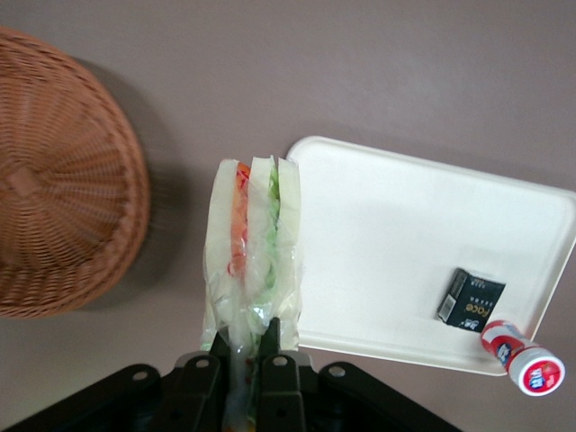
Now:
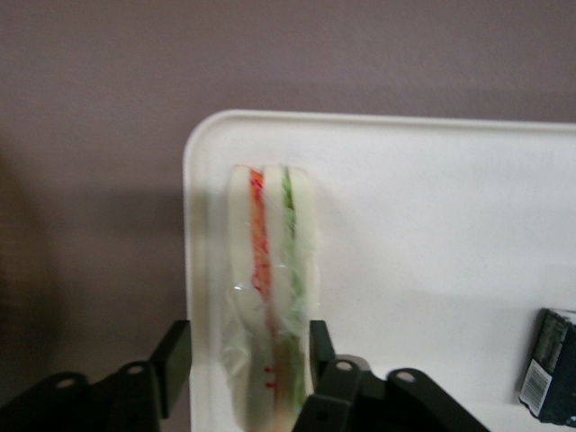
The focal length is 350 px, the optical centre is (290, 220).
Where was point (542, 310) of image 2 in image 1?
[457, 268]
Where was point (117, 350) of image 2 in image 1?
hidden
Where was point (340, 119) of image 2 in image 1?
[373, 151]
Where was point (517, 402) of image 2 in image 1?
[437, 317]
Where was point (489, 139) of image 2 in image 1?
[445, 173]
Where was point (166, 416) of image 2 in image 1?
on the gripper
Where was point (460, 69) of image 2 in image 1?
[437, 136]
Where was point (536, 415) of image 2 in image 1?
[445, 321]
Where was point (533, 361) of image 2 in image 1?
[448, 294]
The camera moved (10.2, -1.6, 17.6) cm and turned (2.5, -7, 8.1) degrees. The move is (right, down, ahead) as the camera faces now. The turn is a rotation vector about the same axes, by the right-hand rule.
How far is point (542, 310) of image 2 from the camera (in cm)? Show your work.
In image 1: (457, 268)
Lens distortion: small
Without the rotation = (457, 268) rotated by (-2.5, 7, -8.1) degrees = (521, 259)
Shift in y = 259 - 310 = -51 px
Pixels from centre = 259 - 220 = 39 px
Depth = (focal length · move down - pixels from centre · move ahead) / shift = (350 · (-1.6) - 39 · 17.6) / (-51) = (-560 - 686.4) / (-51) = -1246.4 / (-51) = 24.4 cm
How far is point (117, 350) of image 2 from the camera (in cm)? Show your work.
In image 1: hidden, so can't triangulate
Estimated depth ≈ 26.3 cm
